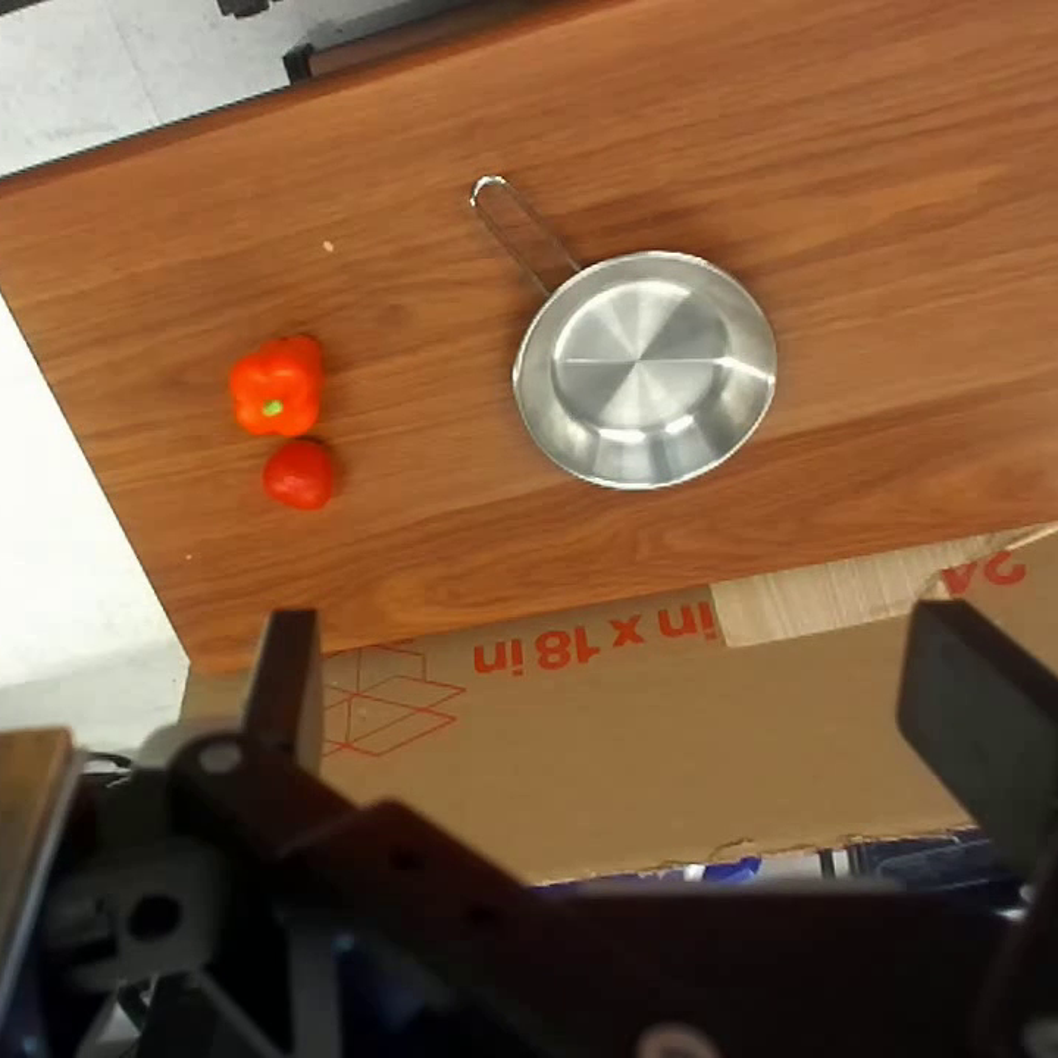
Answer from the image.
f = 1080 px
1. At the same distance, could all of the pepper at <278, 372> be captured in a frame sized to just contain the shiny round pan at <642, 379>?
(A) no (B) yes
(B) yes
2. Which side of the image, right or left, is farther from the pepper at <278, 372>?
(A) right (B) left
(A) right
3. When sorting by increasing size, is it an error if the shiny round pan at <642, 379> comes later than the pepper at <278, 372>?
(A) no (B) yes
(A) no
